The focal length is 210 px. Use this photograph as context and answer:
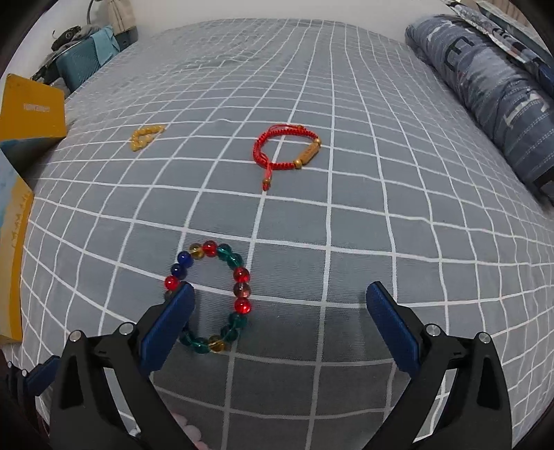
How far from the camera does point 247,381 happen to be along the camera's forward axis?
0.095 m

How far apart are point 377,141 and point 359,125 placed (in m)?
0.034

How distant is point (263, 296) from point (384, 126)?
10.01 inches

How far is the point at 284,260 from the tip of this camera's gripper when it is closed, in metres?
0.015

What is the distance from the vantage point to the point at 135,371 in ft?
0.137

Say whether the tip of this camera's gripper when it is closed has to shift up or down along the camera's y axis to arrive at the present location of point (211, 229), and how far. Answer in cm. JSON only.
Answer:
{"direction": "up", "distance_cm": 3.4}

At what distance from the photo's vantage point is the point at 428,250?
142mm

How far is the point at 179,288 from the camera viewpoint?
97 millimetres

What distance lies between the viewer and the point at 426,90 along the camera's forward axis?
0.395 metres

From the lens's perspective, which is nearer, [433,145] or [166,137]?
[166,137]

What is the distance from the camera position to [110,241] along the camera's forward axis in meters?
0.131

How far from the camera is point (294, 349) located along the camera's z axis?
0.352 ft

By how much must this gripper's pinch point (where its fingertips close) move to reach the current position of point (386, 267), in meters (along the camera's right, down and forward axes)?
(0.071, -0.008, 0.005)

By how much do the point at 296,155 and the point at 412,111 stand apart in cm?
27.7

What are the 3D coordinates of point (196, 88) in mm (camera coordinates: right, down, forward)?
(-148, -237, 290)

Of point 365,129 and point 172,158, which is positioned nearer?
point 172,158

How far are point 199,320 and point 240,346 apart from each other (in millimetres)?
29

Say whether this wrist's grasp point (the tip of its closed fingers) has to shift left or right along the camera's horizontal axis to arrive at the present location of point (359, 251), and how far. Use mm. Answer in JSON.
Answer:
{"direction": "right", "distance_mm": 52}

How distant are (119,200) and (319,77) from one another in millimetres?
390

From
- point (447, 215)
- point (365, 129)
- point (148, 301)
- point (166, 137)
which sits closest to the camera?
point (148, 301)

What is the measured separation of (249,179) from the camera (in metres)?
0.167

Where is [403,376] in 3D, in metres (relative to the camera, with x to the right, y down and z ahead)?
(0.078, 0.097, 0.095)

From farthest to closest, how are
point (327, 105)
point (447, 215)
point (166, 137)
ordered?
point (327, 105)
point (166, 137)
point (447, 215)

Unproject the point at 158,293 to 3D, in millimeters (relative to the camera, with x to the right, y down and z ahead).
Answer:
(-81, 44, 117)

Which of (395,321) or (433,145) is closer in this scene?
(395,321)

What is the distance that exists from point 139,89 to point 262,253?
479 mm

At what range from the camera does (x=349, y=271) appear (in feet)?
0.434
